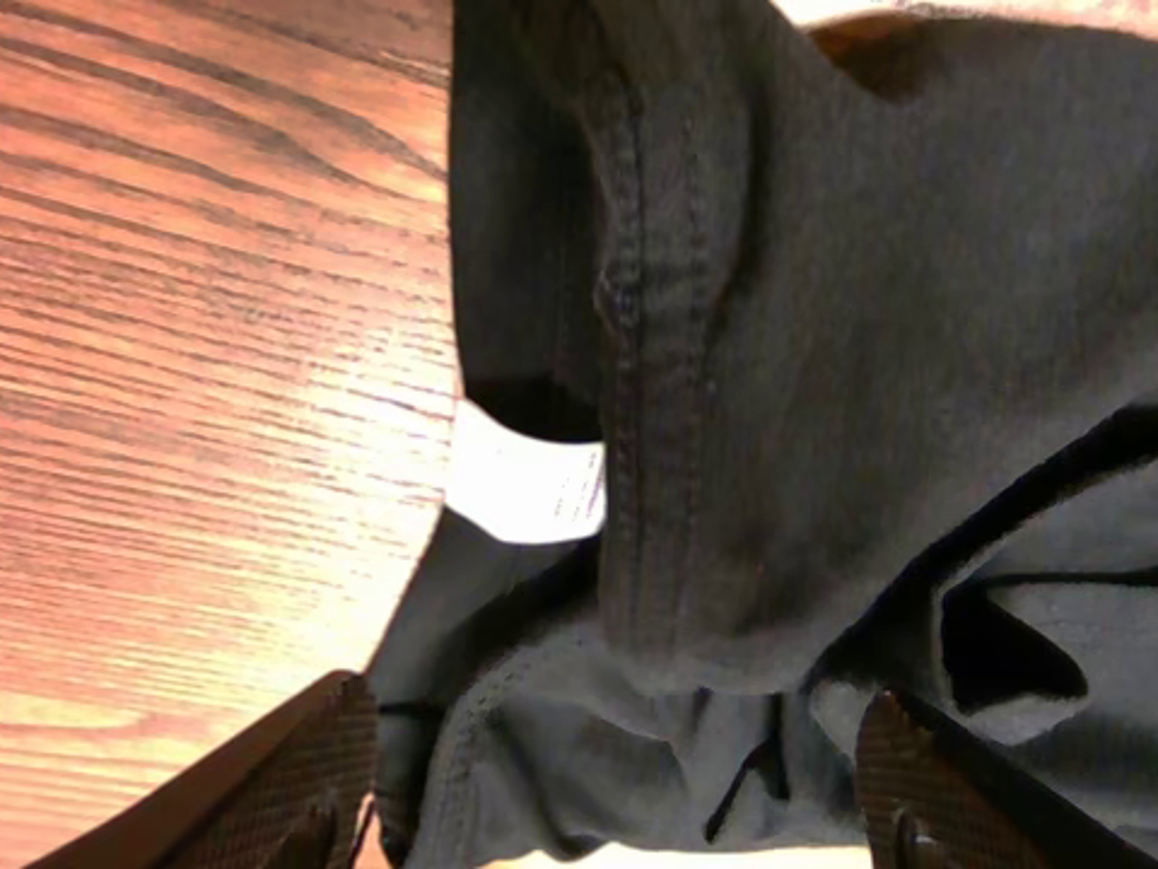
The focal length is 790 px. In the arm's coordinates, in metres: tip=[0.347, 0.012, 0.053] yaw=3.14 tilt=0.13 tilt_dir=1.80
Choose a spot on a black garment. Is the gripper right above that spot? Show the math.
Black garment: at (949, 317)
Going straight down, the gripper lands at: (610, 503)
Gap right in the image ≈ 0.054 m
Gap up in the image ≈ 0.028 m
Image right, in the arm's axes = (cos(yaw), sin(yaw)) = (cos(3.14), sin(3.14)) = (-1.000, 0.002)
Image up, in the arm's axes = (-sin(yaw), cos(yaw)) = (-0.002, -1.000)
Move = gap right × image right + gap up × image up = 0.054 × (-1.000, 0.002) + 0.028 × (-0.002, -1.000) = (-0.054, -0.028) m
Goal = tip + move = (0.347, 0.012) + (-0.054, -0.028) = (0.293, -0.016) m
Distance to move = √((-0.054)² + (-0.028)²) = 0.061 m
Lined up (within 0.02 m)? 0.061 ≥ 0.02, so no
